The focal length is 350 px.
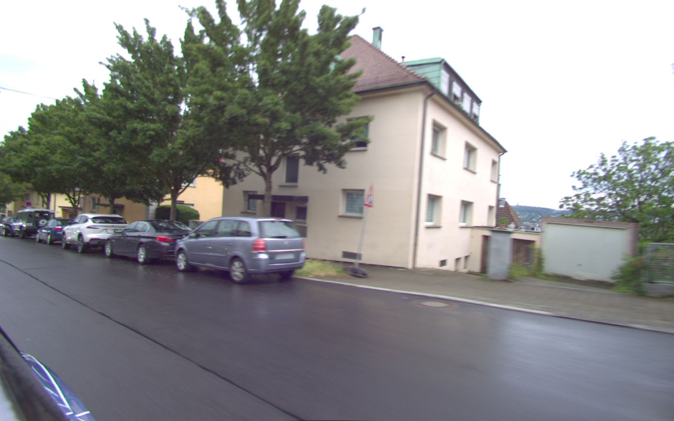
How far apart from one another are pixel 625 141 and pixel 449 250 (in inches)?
952

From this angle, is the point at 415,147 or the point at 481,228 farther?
the point at 481,228

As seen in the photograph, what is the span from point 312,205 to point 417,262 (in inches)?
205

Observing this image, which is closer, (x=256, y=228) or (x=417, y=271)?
(x=256, y=228)

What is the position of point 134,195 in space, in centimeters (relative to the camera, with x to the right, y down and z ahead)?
(-1129, -78, 2003)

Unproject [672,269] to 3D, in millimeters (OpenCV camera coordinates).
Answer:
(8034, 1391, 8267)

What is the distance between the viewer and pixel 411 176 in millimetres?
12801

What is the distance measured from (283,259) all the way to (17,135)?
3330cm

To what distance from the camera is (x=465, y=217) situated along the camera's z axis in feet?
63.8

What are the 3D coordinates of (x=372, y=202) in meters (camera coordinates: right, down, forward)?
(1.29, -0.22, 11.15)

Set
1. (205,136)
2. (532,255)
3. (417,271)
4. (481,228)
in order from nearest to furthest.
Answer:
(205,136) → (417,271) → (532,255) → (481,228)

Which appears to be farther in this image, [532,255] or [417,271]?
[532,255]

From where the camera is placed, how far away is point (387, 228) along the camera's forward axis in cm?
1332

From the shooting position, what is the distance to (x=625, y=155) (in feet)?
97.9

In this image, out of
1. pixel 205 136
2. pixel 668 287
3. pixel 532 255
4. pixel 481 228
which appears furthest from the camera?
pixel 481 228

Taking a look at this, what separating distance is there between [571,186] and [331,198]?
28.6m

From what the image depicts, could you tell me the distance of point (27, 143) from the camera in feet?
79.6

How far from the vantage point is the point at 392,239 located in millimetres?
13168

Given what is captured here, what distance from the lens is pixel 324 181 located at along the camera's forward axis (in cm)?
1521

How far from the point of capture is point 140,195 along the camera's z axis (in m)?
21.2

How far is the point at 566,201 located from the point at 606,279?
24023mm

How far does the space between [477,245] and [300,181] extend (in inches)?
405

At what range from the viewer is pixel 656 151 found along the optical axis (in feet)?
92.4
